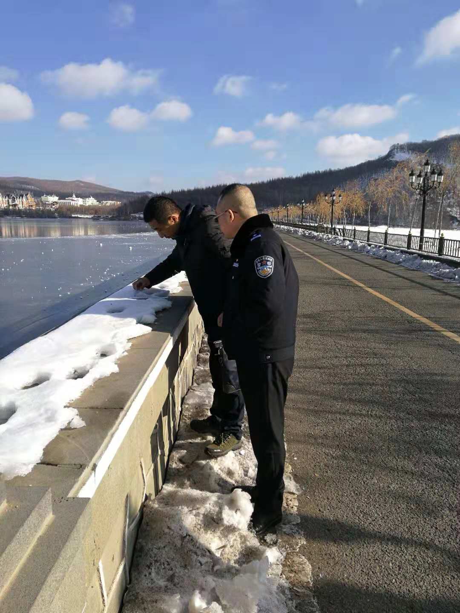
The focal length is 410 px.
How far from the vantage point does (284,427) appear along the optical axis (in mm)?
3555

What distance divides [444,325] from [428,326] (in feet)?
1.04

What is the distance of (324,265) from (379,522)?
46.8ft

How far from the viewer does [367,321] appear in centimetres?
709

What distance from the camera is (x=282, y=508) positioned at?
253 cm

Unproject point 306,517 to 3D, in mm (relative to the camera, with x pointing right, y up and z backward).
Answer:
(458, -1256, -2453)

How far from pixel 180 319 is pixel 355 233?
109ft

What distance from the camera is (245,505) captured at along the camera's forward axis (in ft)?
7.80

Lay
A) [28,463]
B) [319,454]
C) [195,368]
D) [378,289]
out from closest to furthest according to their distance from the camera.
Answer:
[28,463], [319,454], [195,368], [378,289]

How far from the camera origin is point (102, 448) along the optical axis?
1.57 metres

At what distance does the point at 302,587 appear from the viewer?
6.41 ft

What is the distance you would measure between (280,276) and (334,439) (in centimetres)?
183

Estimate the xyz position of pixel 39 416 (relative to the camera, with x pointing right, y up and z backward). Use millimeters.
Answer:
(-854, -493, -1844)

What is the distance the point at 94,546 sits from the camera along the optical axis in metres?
1.45

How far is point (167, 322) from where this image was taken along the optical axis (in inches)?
136

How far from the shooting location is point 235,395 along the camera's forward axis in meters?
3.13

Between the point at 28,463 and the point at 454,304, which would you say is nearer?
the point at 28,463

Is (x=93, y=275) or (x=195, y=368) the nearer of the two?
(x=195, y=368)

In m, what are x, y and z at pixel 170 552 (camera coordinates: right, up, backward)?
(-0.30, -1.25, -2.09)

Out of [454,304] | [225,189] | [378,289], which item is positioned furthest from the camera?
[378,289]

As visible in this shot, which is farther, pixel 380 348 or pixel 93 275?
pixel 93 275

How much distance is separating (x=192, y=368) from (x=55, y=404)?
2744 millimetres

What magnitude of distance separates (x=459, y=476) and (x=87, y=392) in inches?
98.7
